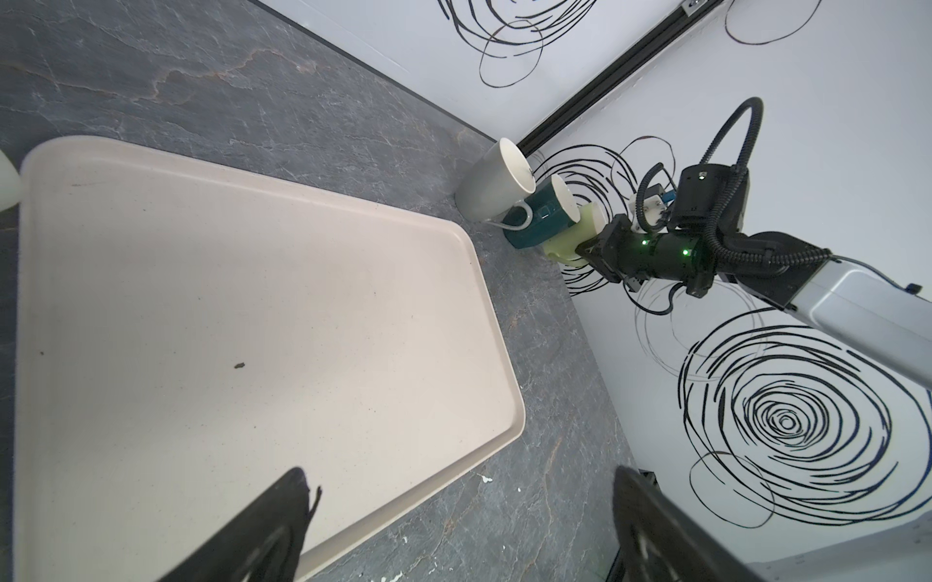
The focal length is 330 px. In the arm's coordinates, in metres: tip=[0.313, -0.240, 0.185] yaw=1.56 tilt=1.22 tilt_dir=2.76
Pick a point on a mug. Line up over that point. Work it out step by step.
Mug: at (496, 186)
Where the gripper would land: (257, 504)
Gap right in the picture ≈ 0.161 m
Gap up in the picture ≈ 0.349 m
Picture right, in the arm's axes = (cos(yaw), sin(yaw)) = (cos(1.56), sin(1.56)) = (0.011, 1.000)
Picture up, in the arm's axes = (-sin(yaw), cos(yaw)) = (-1.000, 0.011)
Move = gap right × picture right + gap up × picture up = 0.161 × (0.011, 1.000) + 0.349 × (-1.000, 0.011) = (-0.347, 0.165) m
Goal = tip + move = (0.313, -0.240) + (-0.347, 0.165) = (-0.034, -0.075) m
Length of the move = √((-0.347)² + 0.165²) = 0.384 m
Lined up before the move (within 0.02 m)? 0.384 ≥ 0.02, so no
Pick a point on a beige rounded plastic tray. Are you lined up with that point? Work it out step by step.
Beige rounded plastic tray: at (192, 267)
Where the gripper would land: (257, 504)
Gap right in the picture ≈ -0.082 m
Gap up in the picture ≈ 0.125 m
Picture right, in the arm's axes = (cos(yaw), sin(yaw)) = (cos(1.56), sin(1.56)) = (0.011, 1.000)
Picture up, in the arm's axes = (-sin(yaw), cos(yaw)) = (-1.000, 0.011)
Move = gap right × picture right + gap up × picture up = -0.082 × (0.011, 1.000) + 0.125 × (-1.000, 0.011) = (-0.126, -0.081) m
Goal = tip + move = (0.313, -0.240) + (-0.126, -0.081) = (0.187, -0.321) m
Length of the move = √((-0.126)² + (-0.081)²) = 0.150 m
Lined up (within 0.02 m)? 0.150 ≥ 0.02, so no
